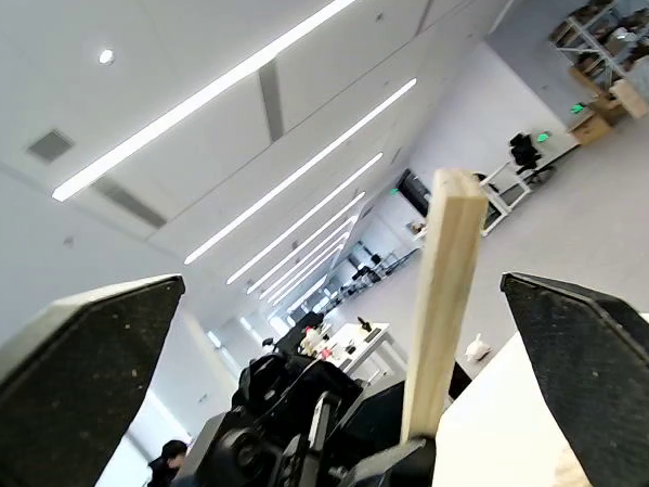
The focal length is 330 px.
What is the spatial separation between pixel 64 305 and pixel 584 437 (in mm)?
111

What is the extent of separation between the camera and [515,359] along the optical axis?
2.151ft

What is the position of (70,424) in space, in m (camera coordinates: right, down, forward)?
(-0.048, 0.034, 0.062)

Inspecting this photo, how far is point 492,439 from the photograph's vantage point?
520 mm

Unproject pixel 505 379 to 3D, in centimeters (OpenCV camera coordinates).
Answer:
(35.9, 26.9, 62.7)

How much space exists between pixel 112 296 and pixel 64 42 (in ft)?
6.927

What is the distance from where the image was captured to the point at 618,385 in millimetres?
60

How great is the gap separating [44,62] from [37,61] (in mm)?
29

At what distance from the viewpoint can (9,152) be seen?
1764 mm

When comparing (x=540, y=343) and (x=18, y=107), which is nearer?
(x=540, y=343)

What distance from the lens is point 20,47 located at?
148.2 cm

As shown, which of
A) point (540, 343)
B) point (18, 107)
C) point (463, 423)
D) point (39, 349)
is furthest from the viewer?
point (18, 107)

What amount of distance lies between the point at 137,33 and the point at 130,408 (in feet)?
7.308

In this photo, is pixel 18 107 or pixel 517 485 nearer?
pixel 517 485

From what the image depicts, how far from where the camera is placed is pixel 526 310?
3.27 inches

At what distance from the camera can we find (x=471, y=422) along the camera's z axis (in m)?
0.596

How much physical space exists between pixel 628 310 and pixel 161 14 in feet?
7.501

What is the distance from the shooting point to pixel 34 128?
1.765 meters

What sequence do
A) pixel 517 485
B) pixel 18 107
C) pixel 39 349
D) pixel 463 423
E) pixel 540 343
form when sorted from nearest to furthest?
pixel 39 349 → pixel 540 343 → pixel 517 485 → pixel 463 423 → pixel 18 107

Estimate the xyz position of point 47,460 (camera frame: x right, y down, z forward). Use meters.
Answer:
(-0.049, 0.038, 0.057)

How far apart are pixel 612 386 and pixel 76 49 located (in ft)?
7.259

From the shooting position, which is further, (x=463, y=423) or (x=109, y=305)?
(x=463, y=423)

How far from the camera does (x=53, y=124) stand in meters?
1.819
